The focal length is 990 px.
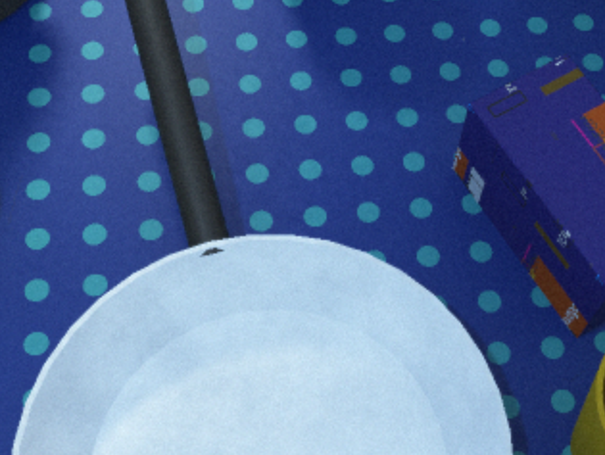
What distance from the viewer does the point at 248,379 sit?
539mm

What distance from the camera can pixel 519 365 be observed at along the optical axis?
544mm

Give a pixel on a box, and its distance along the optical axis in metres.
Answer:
[575,194], 0.507 metres

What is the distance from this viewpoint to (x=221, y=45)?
0.637 meters

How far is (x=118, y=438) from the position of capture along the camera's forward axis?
527mm

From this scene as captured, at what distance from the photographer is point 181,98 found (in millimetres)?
551

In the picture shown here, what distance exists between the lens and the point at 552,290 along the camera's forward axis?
21.58 inches

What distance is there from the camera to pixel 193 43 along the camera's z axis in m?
0.638
